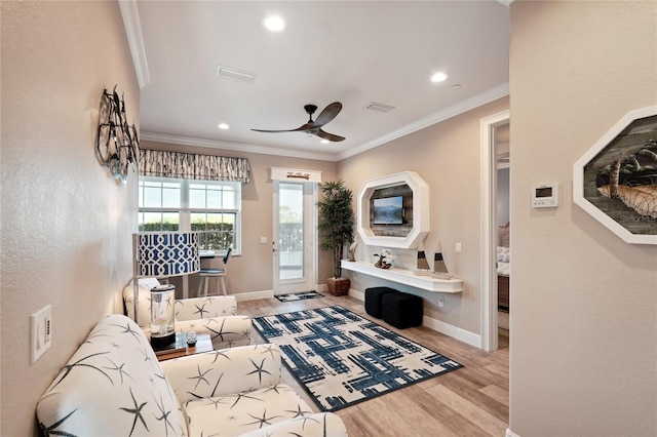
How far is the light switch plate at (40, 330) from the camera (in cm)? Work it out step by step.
Opposite edges: (49, 304), (32, 363)
Actual span ≈ 15.8 cm
Span in pixels = √((49 − 32)² + (363 − 304)²) = 61 px
Focal length ≈ 300 px
Depth = focal length × actual span / span in pixels = 300 × 15.8 / 61 = 77.7 cm
